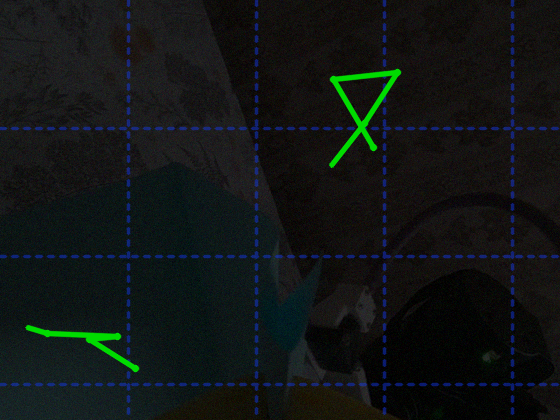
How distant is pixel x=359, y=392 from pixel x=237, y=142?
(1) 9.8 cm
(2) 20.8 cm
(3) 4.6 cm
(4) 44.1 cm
(4)
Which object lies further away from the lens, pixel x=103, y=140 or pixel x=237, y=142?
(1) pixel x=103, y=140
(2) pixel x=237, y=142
(2)
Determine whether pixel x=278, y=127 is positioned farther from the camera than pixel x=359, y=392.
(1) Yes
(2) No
(1)
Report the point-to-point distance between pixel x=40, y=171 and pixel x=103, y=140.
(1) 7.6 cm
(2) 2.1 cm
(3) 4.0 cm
(1)
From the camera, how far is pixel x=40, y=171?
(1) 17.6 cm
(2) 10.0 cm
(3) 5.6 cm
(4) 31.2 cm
(4)
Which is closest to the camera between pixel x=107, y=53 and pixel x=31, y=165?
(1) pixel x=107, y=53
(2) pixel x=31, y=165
(2)
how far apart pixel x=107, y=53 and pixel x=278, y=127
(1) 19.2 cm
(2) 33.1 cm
(2)
